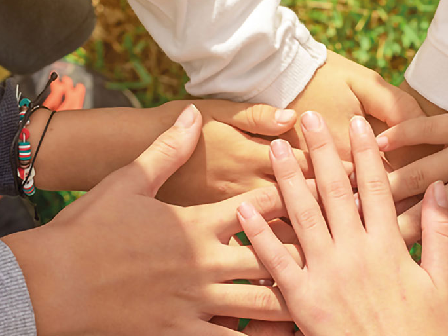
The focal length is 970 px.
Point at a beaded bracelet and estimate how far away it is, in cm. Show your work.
Pixel: (26, 139)
Opposite edges: (22, 194), (52, 71)
Span in pixels = √((52 - 22)² + (194 - 71)²) = 127 px
True span ≈ 6.6 cm
Distance = focal length × true span / span in pixels = 970 × 6.6 / 127 = 50.4 cm
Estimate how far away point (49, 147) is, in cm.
52.4
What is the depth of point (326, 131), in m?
0.536
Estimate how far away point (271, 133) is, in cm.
53.7
